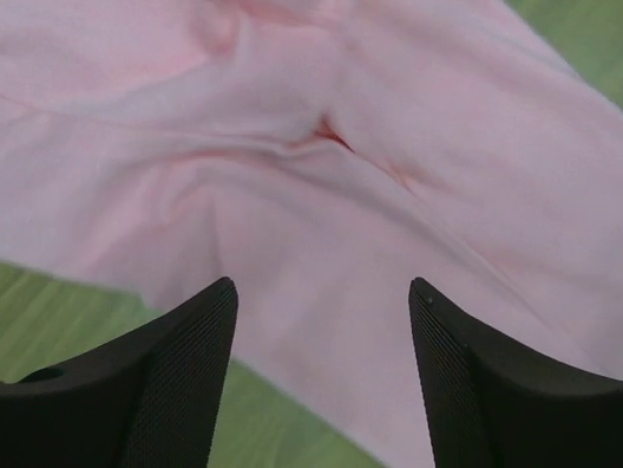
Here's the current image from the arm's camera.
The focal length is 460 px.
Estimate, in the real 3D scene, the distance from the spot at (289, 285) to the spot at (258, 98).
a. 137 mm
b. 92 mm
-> b
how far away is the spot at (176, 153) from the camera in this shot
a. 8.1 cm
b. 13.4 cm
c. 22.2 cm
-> c
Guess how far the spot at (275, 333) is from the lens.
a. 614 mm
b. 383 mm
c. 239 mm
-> c
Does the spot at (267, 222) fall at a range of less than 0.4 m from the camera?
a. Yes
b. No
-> a
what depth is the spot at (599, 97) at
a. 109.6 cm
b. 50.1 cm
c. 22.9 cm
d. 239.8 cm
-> c
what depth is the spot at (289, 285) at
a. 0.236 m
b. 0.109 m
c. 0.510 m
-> a
